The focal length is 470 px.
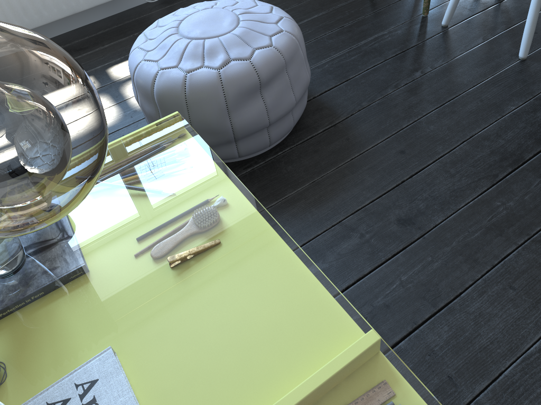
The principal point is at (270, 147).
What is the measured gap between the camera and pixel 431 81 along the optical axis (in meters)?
1.76

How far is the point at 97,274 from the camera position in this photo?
10397 millimetres

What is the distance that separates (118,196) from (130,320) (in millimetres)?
2759

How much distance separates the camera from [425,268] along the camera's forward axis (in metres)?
1.18

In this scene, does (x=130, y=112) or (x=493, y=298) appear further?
(x=130, y=112)

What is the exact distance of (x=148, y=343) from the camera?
10137mm

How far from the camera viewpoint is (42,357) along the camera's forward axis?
978cm

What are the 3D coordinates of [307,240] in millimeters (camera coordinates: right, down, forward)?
(104, 259, 1294)

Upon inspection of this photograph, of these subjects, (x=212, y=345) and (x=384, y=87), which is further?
(x=212, y=345)

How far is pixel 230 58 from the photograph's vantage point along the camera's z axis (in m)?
1.38

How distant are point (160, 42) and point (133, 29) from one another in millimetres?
1011

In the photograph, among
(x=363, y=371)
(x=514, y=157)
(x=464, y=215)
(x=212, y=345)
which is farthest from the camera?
(x=212, y=345)

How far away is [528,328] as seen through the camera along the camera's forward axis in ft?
3.43

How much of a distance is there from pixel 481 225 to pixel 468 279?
0.58ft

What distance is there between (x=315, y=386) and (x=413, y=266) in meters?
4.13

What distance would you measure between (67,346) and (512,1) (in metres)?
10.7

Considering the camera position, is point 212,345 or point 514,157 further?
point 212,345

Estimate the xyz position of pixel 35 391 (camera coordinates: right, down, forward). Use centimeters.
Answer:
(-481, 501, 954)

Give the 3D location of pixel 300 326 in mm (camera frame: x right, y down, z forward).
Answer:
(650, 3847, 9950)

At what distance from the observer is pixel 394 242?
1255 millimetres

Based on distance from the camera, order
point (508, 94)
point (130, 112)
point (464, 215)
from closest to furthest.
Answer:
point (464, 215) < point (508, 94) < point (130, 112)

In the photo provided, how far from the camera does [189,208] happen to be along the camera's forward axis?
1065cm

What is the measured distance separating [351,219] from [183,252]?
9765mm
